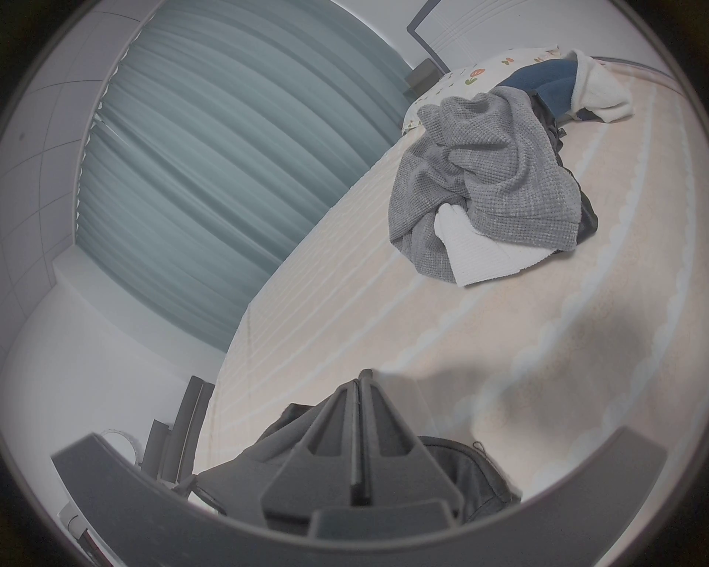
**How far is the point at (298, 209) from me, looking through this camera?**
Estimated at 127.8 cm.

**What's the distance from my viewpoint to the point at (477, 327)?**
Roughly 15.3 cm.

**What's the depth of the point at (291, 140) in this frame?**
The depth is 101.0 cm.

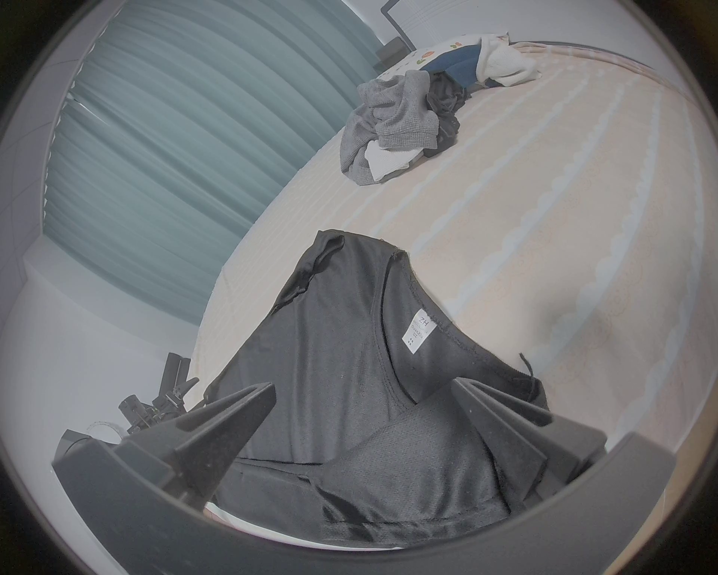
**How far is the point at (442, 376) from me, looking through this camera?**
Estimated at 13.1 cm.

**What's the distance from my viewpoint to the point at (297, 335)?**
Roughly 26.7 cm.

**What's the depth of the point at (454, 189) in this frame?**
The depth is 20.6 cm.

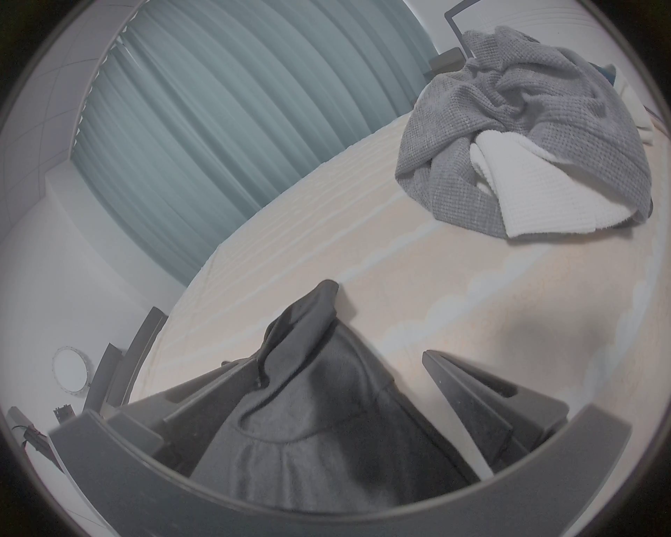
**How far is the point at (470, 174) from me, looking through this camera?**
Estimated at 11.1 cm.

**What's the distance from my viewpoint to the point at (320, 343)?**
Roughly 11.6 cm.

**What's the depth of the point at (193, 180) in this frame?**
The depth is 113.3 cm.

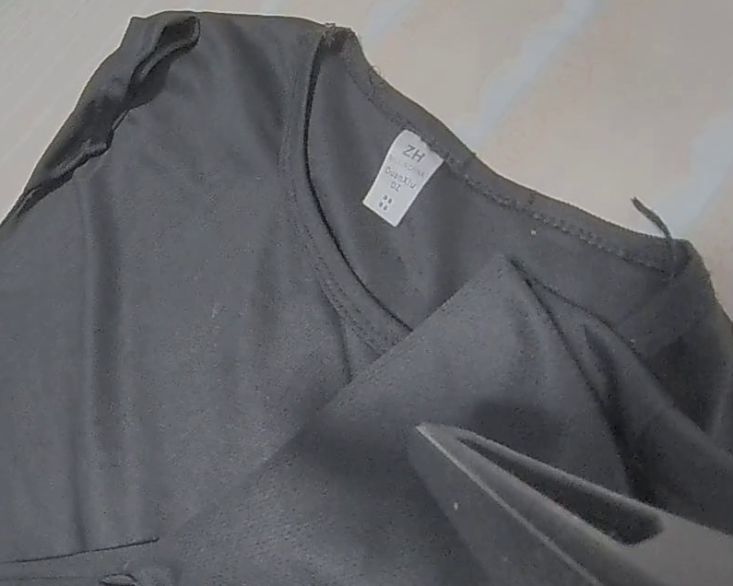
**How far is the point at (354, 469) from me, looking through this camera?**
Estimated at 15.0 cm.

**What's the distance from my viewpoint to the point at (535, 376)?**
Roughly 14.4 cm.

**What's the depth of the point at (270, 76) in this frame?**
The depth is 22.8 cm.

